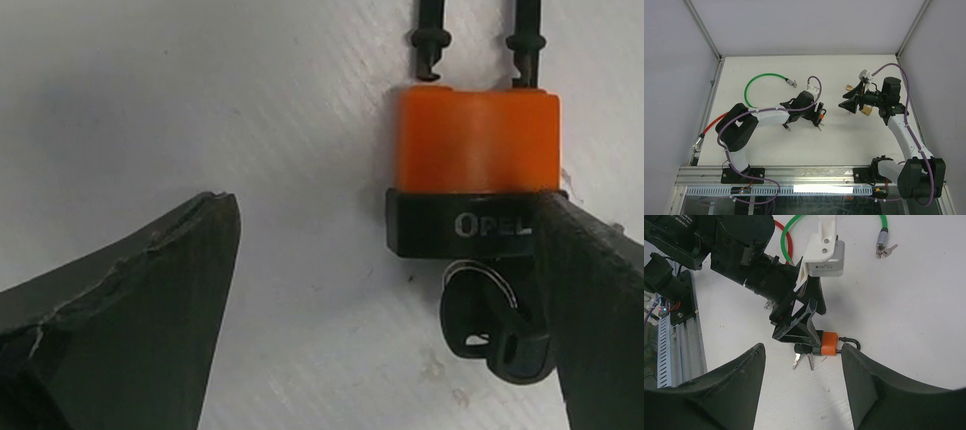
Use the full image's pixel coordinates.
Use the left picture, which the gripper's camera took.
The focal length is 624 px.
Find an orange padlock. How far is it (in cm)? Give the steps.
Location: (478, 145)
Edges: (400, 95), (555, 95)
Size in pixels = 555 − 400 = 155 px
Actual size ≈ 4.0 cm
Depth = focal length × actual size ÷ size in pixels = 624 × 4.0 ÷ 155 = 16.1 cm
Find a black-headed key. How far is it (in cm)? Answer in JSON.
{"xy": [495, 334], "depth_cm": 15.7}
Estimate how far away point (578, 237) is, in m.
0.112
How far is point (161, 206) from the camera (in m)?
0.162
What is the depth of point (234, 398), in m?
0.171
